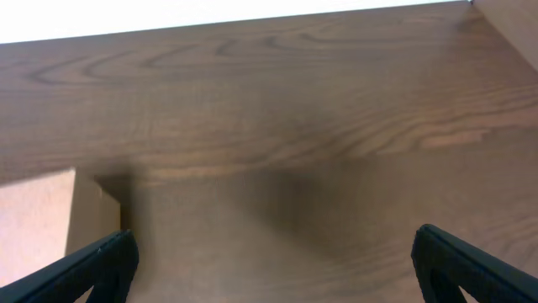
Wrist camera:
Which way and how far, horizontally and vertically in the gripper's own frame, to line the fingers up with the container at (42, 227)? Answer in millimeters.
To center the container at (42, 227) on the tool axis, the gripper moves 197 mm to the left and 89 mm down.
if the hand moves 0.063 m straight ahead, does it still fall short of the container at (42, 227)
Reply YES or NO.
YES.
